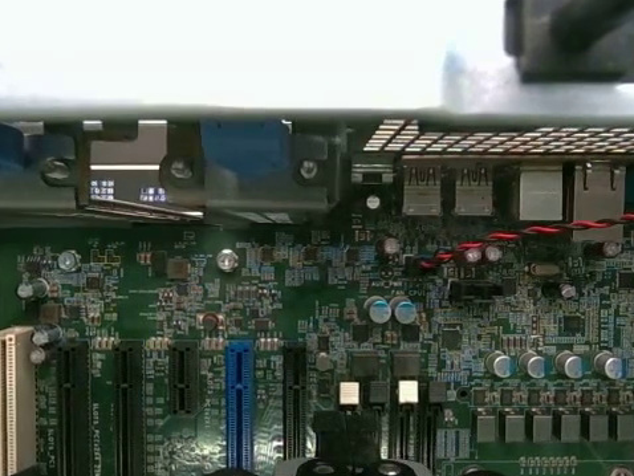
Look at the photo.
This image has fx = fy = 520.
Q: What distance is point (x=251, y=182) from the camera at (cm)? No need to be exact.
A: Around 8cm
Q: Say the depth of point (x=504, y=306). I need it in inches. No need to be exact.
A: Around 8in
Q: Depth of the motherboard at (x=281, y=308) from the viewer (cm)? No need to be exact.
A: Around 20cm
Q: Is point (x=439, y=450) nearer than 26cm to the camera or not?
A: Yep
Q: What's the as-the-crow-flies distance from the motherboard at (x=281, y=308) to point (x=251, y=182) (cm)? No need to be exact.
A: Around 12cm
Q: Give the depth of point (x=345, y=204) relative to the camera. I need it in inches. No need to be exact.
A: Around 8in
